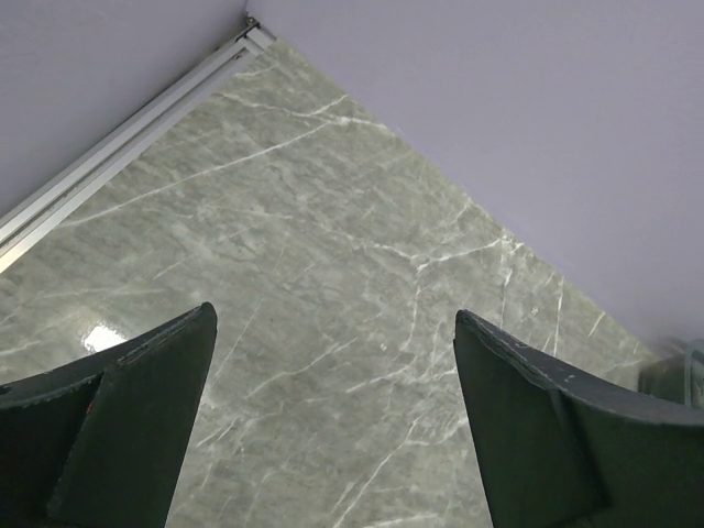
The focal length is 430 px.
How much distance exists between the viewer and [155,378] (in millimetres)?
105

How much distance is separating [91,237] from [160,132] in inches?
5.27

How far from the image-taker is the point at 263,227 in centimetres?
46.2

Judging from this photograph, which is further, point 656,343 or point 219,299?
point 656,343

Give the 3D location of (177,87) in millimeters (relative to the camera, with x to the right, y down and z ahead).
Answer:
(-197, -204, 486)

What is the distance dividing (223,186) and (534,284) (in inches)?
17.48

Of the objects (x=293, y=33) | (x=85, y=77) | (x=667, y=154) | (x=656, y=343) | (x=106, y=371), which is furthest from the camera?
(x=656, y=343)

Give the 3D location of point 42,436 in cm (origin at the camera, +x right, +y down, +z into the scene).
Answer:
(-4.9, 2.7, 6.8)

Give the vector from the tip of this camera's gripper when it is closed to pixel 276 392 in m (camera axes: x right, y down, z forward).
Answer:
(-0.064, 0.102, 0.261)

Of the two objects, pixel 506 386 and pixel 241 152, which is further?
pixel 241 152

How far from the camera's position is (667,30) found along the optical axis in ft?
1.267

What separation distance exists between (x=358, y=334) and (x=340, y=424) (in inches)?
3.69

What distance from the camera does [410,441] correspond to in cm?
45.2

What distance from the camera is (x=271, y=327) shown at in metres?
0.429

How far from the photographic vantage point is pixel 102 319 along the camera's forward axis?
1.204 feet

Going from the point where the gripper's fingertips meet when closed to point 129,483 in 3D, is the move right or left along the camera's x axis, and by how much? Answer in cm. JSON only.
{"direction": "left", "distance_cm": 4.3}

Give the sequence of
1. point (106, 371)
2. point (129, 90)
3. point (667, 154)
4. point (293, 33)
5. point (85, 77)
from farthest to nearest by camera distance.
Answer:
point (293, 33) > point (667, 154) > point (129, 90) > point (85, 77) > point (106, 371)

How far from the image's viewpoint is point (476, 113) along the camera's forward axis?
53.0 centimetres

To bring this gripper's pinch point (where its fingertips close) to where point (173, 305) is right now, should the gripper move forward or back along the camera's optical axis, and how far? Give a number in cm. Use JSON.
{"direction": "forward", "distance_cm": 24.6}

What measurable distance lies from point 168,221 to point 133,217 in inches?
1.23

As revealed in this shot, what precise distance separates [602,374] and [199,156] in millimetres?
613

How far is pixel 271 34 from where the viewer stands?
0.578 metres

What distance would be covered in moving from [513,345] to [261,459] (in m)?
0.337

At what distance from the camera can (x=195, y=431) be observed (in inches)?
14.51

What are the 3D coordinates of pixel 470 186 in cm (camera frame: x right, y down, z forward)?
(17.1, -11.5, 61.5)

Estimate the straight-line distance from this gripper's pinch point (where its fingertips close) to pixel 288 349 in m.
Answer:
0.292

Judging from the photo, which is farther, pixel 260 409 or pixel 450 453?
pixel 450 453
